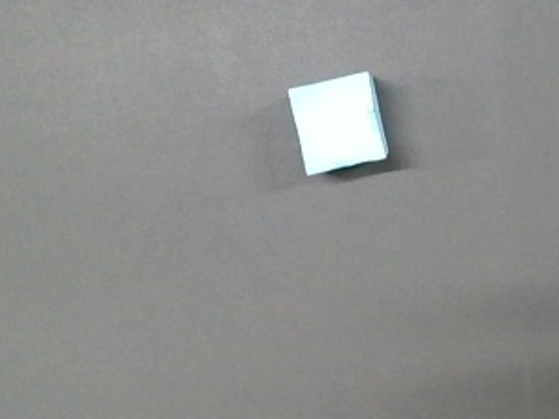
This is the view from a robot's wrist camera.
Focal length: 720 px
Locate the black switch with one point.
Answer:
I'd need a view that shows the black switch, and this one doesn't.
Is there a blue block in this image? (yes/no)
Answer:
Yes.
